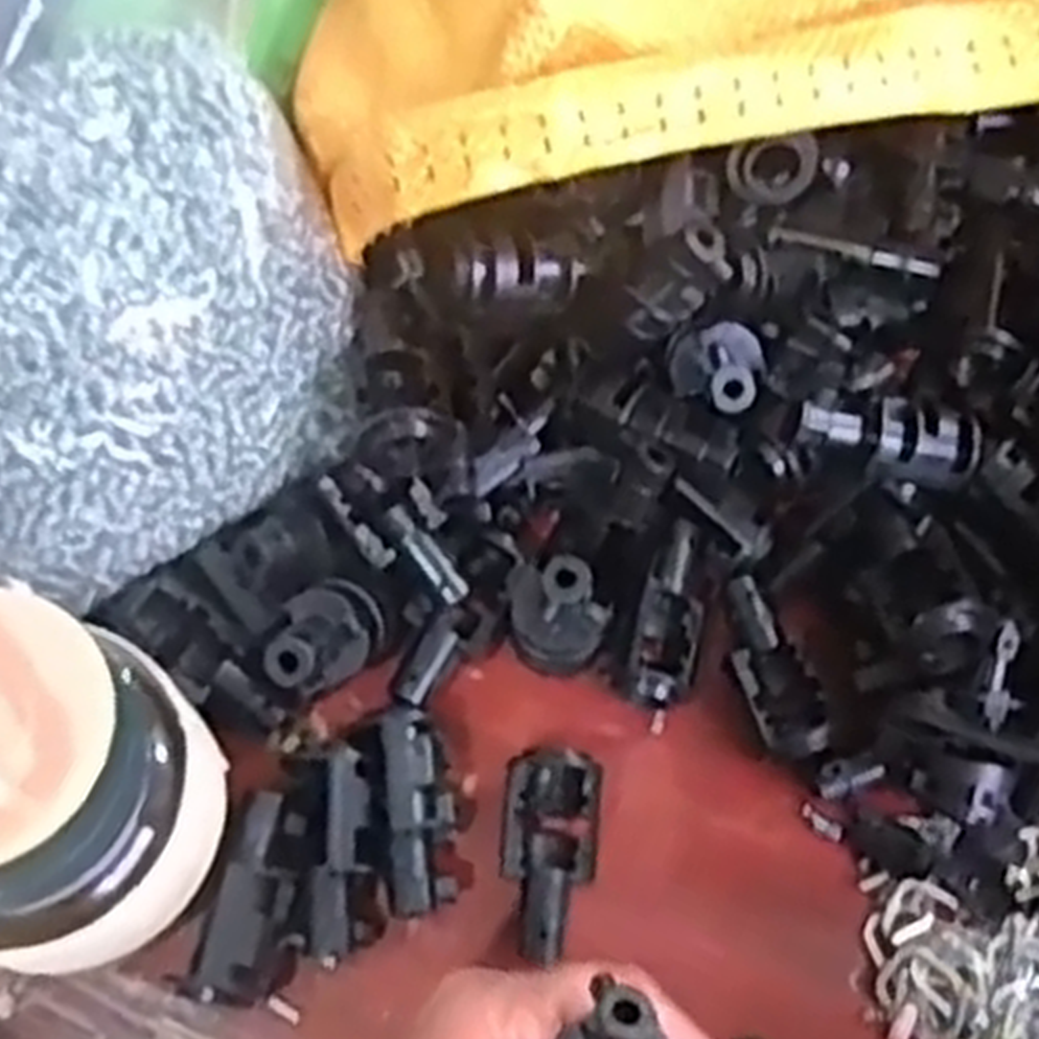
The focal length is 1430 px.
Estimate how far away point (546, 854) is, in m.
0.38
